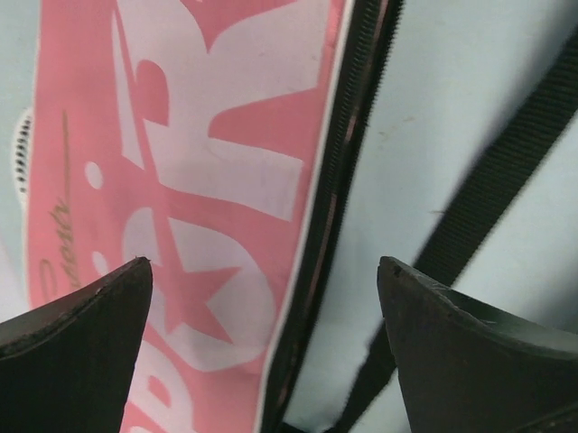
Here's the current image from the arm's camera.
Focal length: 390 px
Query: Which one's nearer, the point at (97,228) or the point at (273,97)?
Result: The point at (273,97)
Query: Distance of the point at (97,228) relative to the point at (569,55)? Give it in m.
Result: 0.256 meters
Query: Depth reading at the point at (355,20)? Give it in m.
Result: 0.145 meters
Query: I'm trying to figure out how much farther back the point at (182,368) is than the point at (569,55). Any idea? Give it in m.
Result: 0.117 meters
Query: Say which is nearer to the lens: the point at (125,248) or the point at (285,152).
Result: The point at (285,152)
